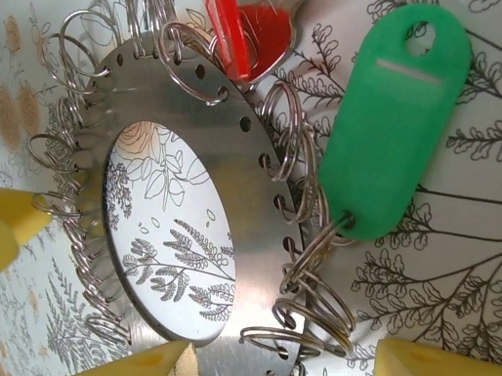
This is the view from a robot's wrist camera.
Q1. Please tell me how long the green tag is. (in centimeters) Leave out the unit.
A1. 4.3

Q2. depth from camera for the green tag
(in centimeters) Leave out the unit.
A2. 7.2

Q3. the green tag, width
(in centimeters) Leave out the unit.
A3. 2.1

